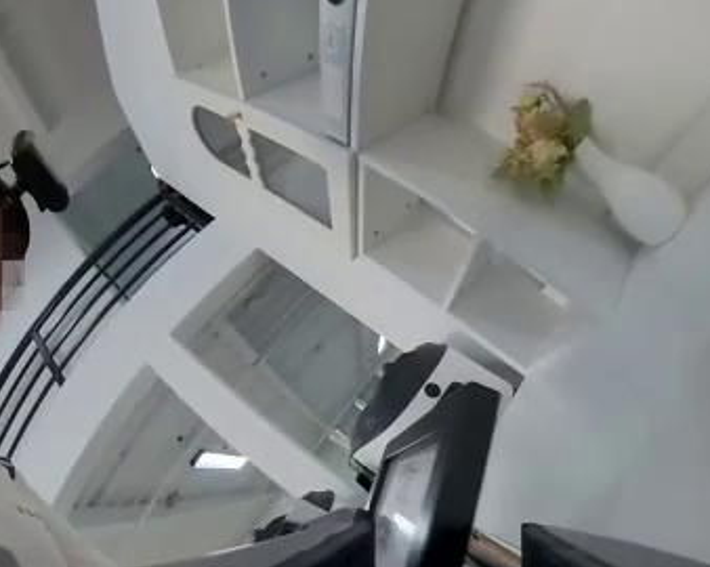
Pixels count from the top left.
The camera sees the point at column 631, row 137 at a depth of 15.7 inches.
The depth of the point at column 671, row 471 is 4.6 inches.
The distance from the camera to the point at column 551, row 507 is 8.5 inches.
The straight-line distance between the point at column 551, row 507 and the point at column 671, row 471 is 5.6 inches.
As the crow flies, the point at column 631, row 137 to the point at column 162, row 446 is 133.9 inches.
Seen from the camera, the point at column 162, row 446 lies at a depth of 98.0 inches.
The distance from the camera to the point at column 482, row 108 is 23.4 inches.
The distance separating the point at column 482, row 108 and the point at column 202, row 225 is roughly 94.6 inches.
